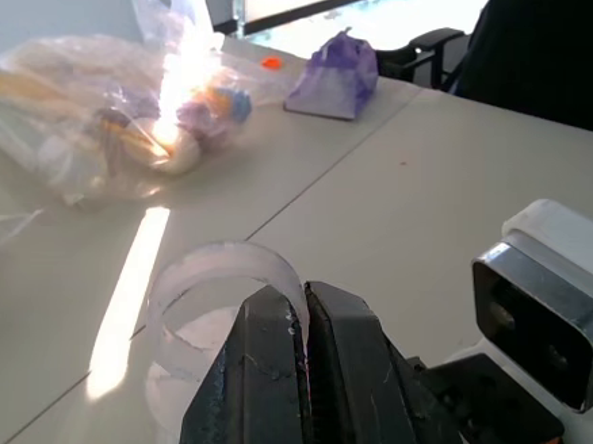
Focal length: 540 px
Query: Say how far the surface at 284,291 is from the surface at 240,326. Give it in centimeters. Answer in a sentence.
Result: The direct distance between the surface at 284,291 and the surface at 240,326 works out to 1.5cm.
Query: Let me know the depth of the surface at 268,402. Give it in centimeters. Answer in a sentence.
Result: The distance between the camera and the surface at 268,402 comes out to 6.3cm.
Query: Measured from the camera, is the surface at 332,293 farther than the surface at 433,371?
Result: nope
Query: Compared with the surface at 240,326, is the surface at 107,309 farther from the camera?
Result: yep
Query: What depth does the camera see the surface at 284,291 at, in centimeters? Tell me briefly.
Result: The surface at 284,291 lies at roughly 9.0cm from the camera.
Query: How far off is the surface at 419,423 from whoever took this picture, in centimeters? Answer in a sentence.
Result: Along the camera's viewing axis, the surface at 419,423 is 6.5cm out.
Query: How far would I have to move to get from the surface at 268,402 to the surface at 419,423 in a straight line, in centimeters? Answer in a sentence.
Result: Going straight from the surface at 268,402 to the surface at 419,423 covers 1.9cm.
